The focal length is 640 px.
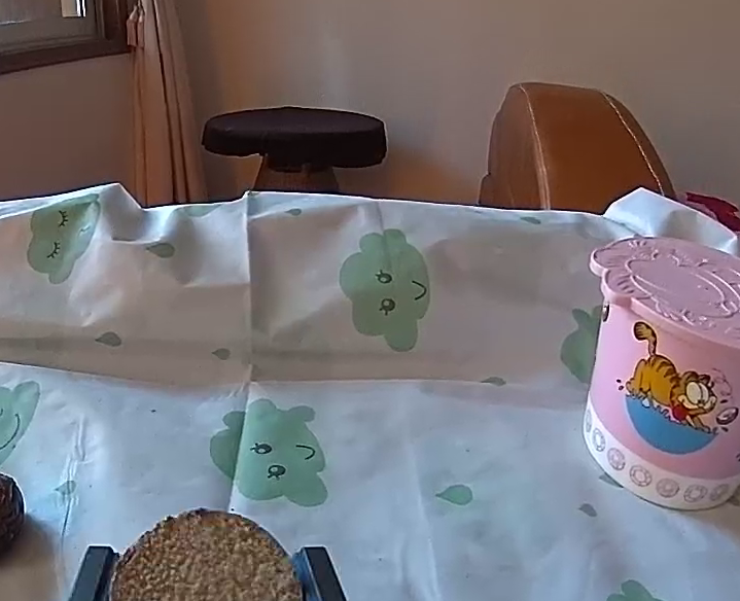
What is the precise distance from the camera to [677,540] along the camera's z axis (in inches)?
8.58

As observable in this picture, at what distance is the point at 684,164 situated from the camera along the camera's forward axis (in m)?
2.159

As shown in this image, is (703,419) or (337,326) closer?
(703,419)

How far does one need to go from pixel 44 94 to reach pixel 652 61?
6.808 ft

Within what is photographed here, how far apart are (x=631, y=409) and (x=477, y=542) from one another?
83 mm

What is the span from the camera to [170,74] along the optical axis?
212.8 cm

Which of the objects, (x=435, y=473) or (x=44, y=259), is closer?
(x=435, y=473)

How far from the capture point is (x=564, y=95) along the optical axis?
129.4 centimetres

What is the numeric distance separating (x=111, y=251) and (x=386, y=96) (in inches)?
85.09

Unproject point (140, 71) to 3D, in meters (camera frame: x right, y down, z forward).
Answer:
(-0.778, -0.860, 2.091)

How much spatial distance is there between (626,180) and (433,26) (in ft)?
4.420

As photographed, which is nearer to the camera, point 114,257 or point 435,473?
point 435,473

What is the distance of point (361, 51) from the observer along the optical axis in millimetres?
2272

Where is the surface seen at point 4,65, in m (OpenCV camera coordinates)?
(-0.985, -0.724, 1.509)

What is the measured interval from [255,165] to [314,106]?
36.8 cm

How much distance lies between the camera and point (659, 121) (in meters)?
2.130

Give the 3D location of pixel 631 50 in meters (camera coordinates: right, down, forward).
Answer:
(1.002, -0.921, 2.062)

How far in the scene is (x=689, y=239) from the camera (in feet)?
1.186

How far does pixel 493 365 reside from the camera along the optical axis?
12.08 inches

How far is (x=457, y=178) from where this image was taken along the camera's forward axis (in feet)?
7.811

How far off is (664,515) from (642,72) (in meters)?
2.266

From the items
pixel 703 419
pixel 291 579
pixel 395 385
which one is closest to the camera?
pixel 291 579

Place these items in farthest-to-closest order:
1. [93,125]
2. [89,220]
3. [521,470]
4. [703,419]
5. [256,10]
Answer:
1. [256,10]
2. [93,125]
3. [89,220]
4. [521,470]
5. [703,419]
